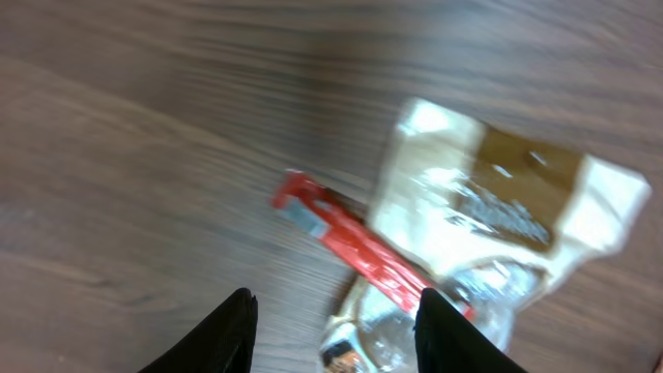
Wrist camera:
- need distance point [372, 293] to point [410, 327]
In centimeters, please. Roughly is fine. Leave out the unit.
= 4
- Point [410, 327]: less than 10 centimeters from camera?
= no
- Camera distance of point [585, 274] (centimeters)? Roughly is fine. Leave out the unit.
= 24
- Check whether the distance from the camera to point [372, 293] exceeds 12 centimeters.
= yes
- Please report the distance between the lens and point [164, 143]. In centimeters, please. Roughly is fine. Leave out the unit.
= 23
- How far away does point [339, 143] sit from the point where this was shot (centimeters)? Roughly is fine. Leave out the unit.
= 22
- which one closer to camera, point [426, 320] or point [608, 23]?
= point [426, 320]
